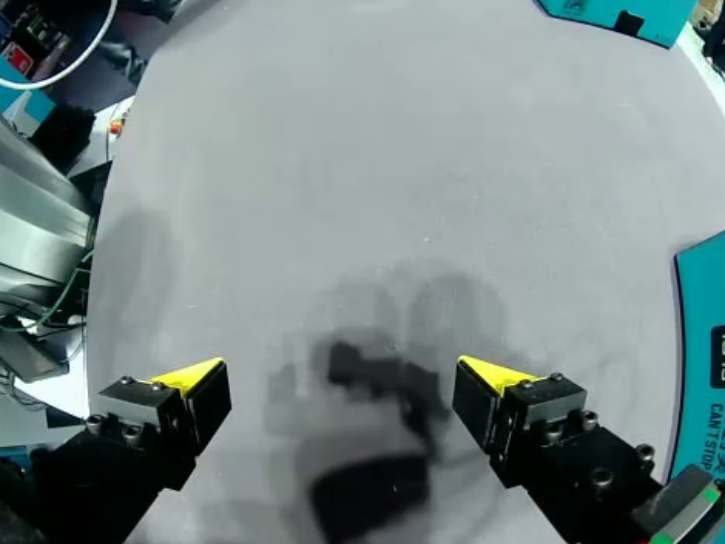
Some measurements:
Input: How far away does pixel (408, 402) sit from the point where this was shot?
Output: Approximately 22.5 cm.
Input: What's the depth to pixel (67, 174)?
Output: About 61.1 cm.
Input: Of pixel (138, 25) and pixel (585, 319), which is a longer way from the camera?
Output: pixel (138, 25)
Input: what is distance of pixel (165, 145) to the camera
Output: I'd say 30.1 cm.
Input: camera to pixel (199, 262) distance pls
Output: Around 26.5 cm.
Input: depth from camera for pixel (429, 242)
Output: It's roughly 24.9 cm from the lens.
